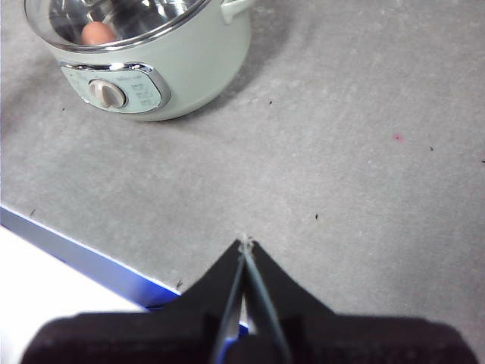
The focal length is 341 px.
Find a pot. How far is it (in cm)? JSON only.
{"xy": [145, 61], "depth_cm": 34.2}
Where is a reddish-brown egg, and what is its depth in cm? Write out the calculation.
Position in the image: (97, 32)
Endpoints: (82, 32), (114, 32)
Size in the image = 114 - 82 = 32 px
True size ≈ 3.8 cm
Depth = focal length × true size / size in the image = 341 × 3.8 / 32 = 40.5 cm
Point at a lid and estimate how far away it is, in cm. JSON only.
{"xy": [114, 23], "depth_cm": 44.6}
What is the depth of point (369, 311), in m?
0.317
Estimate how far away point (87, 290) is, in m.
0.363
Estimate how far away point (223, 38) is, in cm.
37.7
